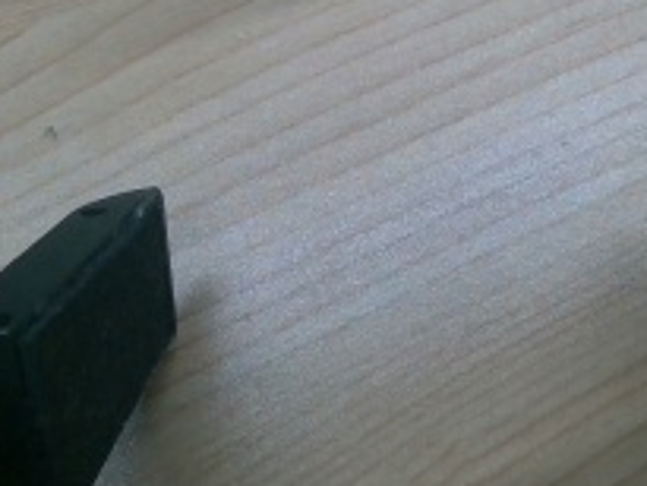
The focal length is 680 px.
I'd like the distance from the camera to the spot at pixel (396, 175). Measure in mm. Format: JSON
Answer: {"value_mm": 114}
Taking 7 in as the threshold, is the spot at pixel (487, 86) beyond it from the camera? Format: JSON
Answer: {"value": false}
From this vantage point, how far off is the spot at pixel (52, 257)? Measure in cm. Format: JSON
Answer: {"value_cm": 7.2}
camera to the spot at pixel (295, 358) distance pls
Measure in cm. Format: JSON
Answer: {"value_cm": 10.2}
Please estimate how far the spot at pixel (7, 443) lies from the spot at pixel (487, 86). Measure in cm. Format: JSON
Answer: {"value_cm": 9.3}
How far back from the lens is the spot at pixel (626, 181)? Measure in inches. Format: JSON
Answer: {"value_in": 4.4}
